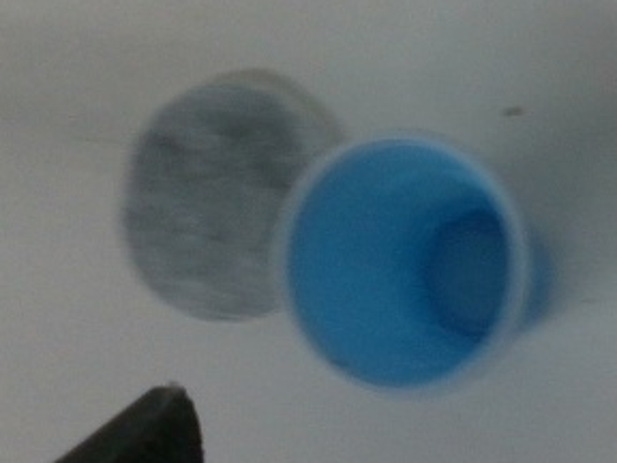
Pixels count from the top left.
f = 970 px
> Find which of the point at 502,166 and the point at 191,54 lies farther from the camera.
point at 191,54
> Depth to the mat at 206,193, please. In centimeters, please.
35.3
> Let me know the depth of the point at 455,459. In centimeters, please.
31.5
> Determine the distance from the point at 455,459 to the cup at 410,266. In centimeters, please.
6.5
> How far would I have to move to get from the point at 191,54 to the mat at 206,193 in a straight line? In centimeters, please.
5.8
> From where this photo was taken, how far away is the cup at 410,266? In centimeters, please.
31.4
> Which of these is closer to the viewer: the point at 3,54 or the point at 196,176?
point at 196,176
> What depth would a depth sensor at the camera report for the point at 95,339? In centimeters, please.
38.2
